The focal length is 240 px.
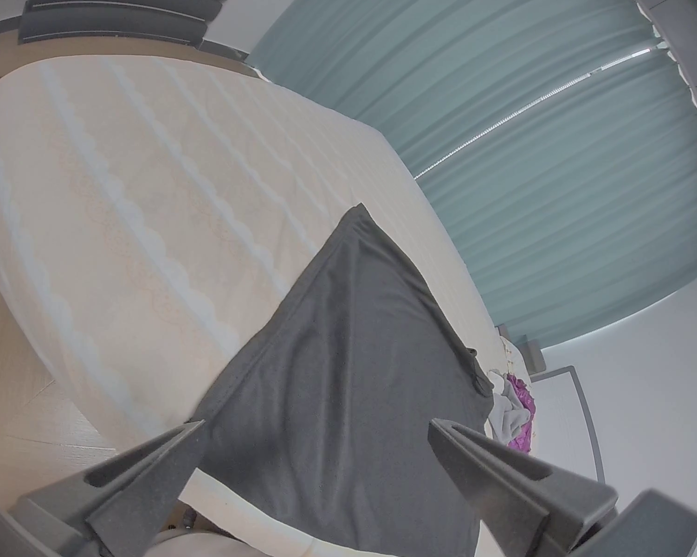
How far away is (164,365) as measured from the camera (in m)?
0.114

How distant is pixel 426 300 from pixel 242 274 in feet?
1.257

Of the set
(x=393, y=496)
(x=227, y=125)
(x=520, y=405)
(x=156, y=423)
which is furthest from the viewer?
(x=520, y=405)

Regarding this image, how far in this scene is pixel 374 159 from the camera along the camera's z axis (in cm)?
77.2

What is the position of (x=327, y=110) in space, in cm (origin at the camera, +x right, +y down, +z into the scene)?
(-5.2, -52.9, 68.0)

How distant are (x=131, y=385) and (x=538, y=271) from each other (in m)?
2.035

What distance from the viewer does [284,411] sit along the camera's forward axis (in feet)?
0.502

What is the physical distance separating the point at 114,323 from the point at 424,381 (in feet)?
1.217

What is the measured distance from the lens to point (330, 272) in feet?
0.880

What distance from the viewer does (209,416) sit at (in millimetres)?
115

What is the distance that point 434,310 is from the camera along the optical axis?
0.482m

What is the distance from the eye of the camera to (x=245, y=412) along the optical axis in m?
0.132

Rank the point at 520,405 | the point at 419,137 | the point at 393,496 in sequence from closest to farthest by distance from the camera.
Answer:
1. the point at 393,496
2. the point at 520,405
3. the point at 419,137

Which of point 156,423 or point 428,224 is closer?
point 156,423

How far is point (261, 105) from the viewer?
14.27 inches

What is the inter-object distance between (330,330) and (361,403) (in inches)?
3.09

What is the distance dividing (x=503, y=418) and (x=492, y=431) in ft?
0.179

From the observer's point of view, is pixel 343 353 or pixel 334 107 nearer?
pixel 343 353

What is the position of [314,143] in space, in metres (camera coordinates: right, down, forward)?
(-0.061, -0.270, 0.445)

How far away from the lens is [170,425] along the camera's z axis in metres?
0.100

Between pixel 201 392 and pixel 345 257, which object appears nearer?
pixel 201 392

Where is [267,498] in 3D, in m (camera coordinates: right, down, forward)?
(-0.050, 0.145, 0.113)

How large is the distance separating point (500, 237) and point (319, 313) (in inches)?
66.87
